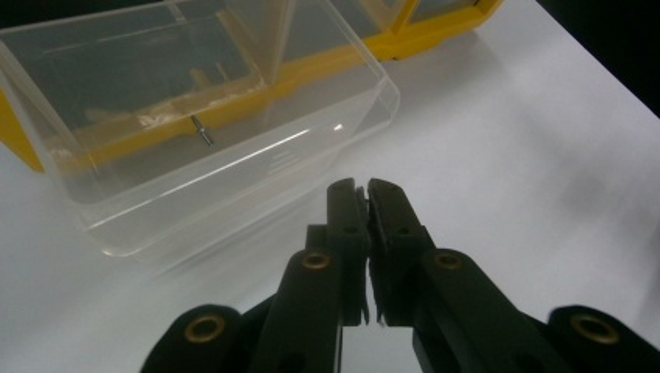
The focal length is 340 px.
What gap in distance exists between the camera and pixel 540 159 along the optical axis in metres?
0.303

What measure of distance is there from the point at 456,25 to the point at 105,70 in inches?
11.33

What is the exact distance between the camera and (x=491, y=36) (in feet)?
1.172

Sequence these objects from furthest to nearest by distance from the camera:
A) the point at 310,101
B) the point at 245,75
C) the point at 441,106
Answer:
1. the point at 441,106
2. the point at 310,101
3. the point at 245,75

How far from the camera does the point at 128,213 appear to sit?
0.095 metres

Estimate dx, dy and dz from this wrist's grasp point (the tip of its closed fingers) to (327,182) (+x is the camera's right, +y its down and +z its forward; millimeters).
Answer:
(-11, -10, 117)

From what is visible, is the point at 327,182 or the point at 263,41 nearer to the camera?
the point at 263,41

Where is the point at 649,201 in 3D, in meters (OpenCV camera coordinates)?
(0.307, 0.014, 0.322)

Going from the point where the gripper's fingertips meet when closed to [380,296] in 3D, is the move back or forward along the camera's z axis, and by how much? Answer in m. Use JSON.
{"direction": "back", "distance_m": 0.030}

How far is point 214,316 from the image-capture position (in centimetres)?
6.0

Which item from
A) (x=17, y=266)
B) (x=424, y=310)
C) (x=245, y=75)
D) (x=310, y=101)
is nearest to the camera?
(x=424, y=310)

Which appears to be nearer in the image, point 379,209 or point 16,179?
point 379,209

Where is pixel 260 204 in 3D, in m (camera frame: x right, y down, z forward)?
(-0.043, 0.011, 0.210)

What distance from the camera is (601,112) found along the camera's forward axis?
358 mm

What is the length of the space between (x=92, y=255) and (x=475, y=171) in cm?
26.6

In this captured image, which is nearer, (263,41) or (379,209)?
(379,209)

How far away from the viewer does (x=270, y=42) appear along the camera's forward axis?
0.190 metres

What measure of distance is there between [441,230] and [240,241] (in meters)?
0.139

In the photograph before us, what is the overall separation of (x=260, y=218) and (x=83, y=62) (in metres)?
0.115

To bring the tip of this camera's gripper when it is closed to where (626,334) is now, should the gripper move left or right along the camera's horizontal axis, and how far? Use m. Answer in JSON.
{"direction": "right", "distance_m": 0.040}

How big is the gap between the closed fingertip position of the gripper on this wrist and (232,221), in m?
0.111

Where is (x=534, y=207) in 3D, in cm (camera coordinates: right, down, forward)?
(16.8, 1.7, 27.6)

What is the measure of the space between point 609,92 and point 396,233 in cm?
43.9

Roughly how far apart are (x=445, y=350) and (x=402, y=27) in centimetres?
26.4

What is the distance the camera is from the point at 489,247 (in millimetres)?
248

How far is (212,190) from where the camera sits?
0.403 feet

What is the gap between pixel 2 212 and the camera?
0.168 meters
